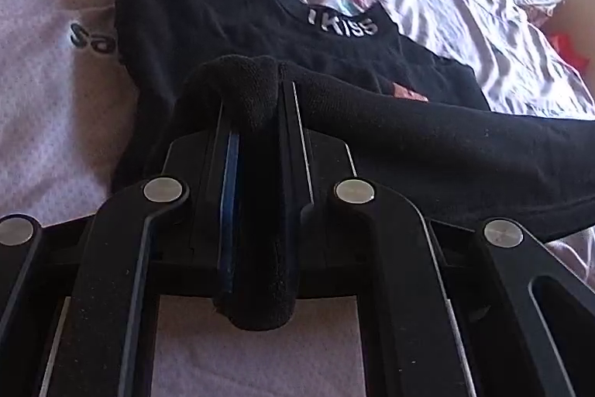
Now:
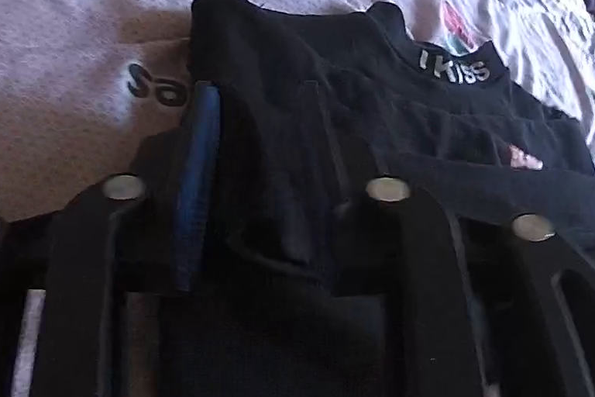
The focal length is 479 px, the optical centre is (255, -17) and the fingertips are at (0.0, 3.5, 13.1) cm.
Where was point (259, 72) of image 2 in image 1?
[167, 23]
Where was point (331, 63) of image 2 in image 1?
[227, 18]
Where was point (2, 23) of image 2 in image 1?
out of view
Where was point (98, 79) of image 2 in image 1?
[49, 34]
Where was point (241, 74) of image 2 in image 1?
[152, 25]
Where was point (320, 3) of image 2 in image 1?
out of view
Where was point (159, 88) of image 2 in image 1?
[95, 41]
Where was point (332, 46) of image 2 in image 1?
[229, 6]
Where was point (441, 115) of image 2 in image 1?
[325, 57]
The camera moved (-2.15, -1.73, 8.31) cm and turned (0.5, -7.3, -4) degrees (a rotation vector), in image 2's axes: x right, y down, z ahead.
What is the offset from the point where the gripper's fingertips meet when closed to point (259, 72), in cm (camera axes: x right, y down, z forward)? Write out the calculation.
Same point in image 1: (167, 23)
Lens distortion: small
With the camera's turn undone = (167, 23) rotated by (-0.5, 7.3, 4) degrees = (226, 23)
Shift in y = 23 - 72 = -49 px
Pixels from centre = 23 - (-17) = 40 px
Depth = (focal length * move down - pixels from centre * move ahead) / shift = (479 * (-1.73) - 40 * 8.31) / (-49) = (-828.67 - 332.4) / (-49) = -1161.07 / (-49) = 23.7 cm
Right of the camera = (x - centre x) * depth / focal length = (259 - 255) * 23.7 / 479 = 0.2 cm
Down from the camera = (y - centre y) * depth / focal length = (72 - (-17)) * 23.7 / 479 = 4.4 cm
Offset = (right, down, depth) - fingertips = (0.2, 4.4, 23.7) - (0.0, 3.5, 13.1) = (0.2, 0.9, 10.6) cm
If I closed now, would that point be between the fingertips? no
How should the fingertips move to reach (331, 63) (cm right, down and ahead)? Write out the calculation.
Same point in image 1: (227, 18)
Lens distortion: small
With the camera's turn undone = (227, 18) rotated by (-0.5, 7.3, 4) degrees = (286, 22)
Shift in x = 286 - 331 = -45 px
Pixels from centre = 286 - 255 = 31 px
Depth = (focal length * move right - pixels from centre * move ahead) / shift = (479 * (-2.15) - 31 * 8.31) / (-45) = (-1029.85 - 257.61) / (-45) = -1287.46 / (-45) = 28.6 cm
Right of the camera = (x - centre x) * depth / focal length = (331 - 255) * 28.6 / 479 = 4.5 cm
Down from the camera = (y - centre y) * depth / focal length = (63 - (-17)) * 28.6 / 479 = 4.8 cm
Offset = (right, down, depth) - fingertips = (4.5, 4.8, 28.6) - (0.0, 3.5, 13.1) = (4.5, 1.3, 15.5) cm
If I closed now, would that point be between the fingertips? no
